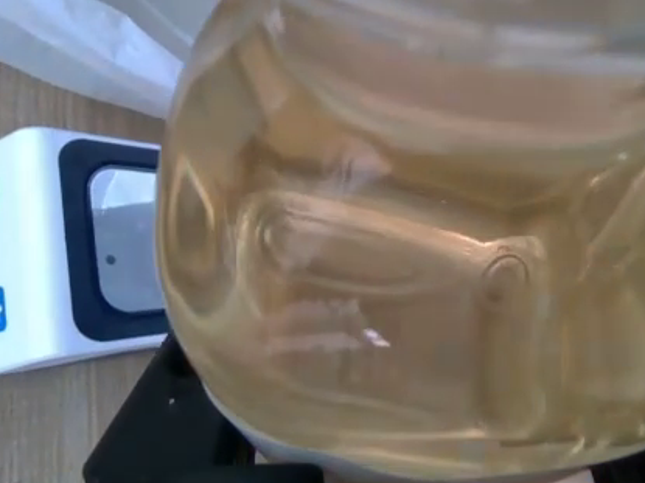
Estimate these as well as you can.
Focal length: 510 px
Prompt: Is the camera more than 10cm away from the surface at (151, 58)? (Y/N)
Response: Y.

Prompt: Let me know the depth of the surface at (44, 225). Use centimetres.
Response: ~19.9cm.

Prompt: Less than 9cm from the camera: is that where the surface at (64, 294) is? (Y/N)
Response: N.

